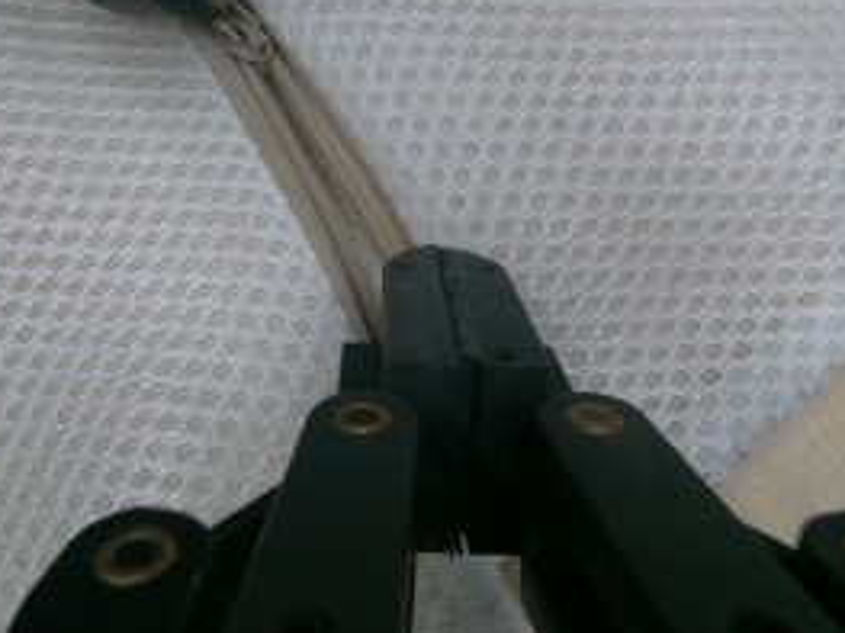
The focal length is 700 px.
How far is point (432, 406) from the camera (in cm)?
7.2
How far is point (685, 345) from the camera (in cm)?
11.2
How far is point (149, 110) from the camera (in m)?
0.12
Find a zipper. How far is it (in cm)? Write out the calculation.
Position in the image: (326, 178)
Endpoints: (278, 179), (348, 140)
Apparent size = sqrt((348 - 278)**2 + (179 - 140)**2) = 80 px
Real size ~ 1.4 cm
Distance = focal length * real size / apparent size = 700 * 1.4 / 80 = 12.2 cm
